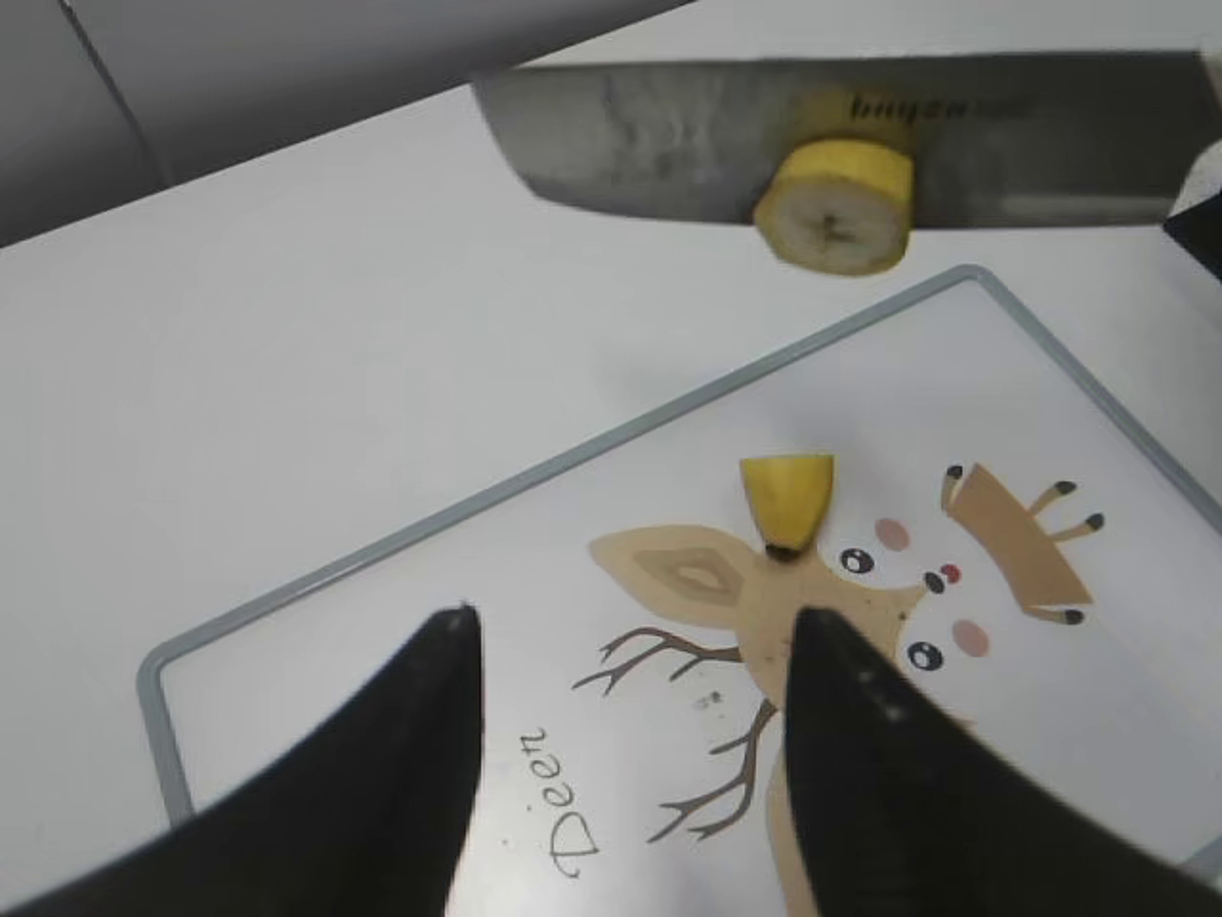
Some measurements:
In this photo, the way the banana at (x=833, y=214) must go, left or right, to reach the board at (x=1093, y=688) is right.
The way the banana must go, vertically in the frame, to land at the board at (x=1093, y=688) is down.
